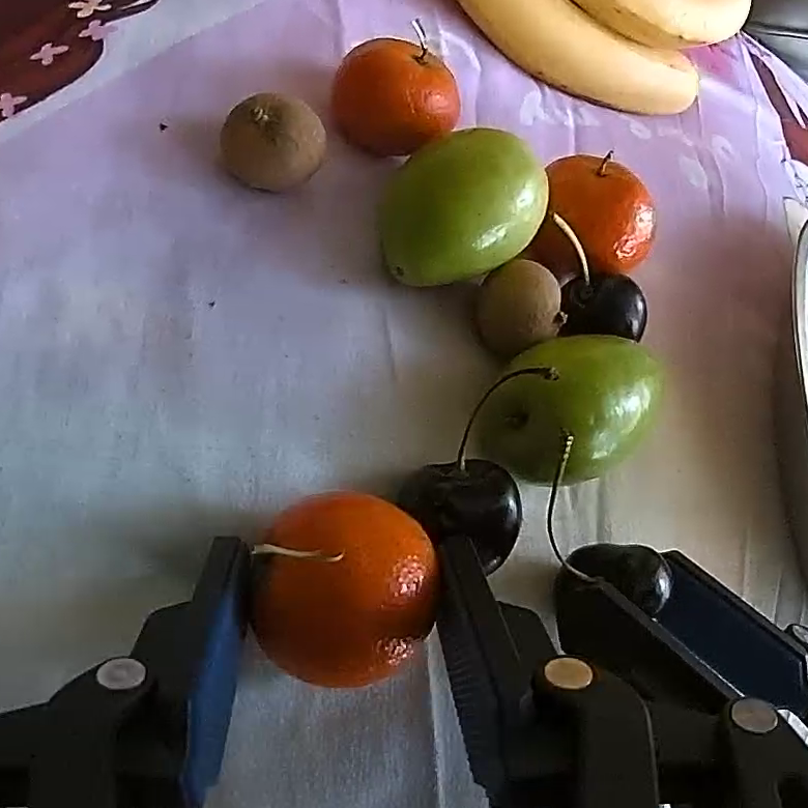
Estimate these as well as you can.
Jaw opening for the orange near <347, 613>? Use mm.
31 mm
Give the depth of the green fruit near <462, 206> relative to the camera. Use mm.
147 mm
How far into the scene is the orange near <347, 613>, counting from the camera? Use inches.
4.1 in
